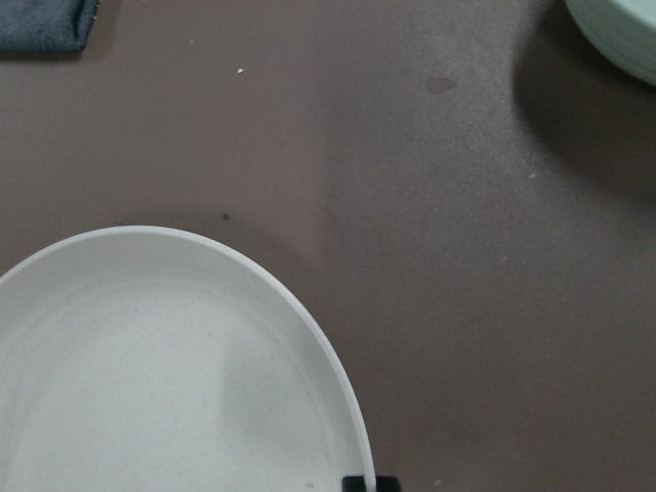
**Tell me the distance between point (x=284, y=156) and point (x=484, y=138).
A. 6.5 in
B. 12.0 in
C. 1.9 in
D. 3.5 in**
D

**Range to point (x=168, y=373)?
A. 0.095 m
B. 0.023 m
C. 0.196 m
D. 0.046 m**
C

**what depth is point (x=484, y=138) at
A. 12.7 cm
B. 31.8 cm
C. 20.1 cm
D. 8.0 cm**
C

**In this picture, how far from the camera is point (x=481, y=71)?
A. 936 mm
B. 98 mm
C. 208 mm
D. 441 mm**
C

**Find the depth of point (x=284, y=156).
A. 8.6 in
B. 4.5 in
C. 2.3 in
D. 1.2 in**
A

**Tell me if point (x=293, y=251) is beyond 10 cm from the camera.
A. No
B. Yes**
B

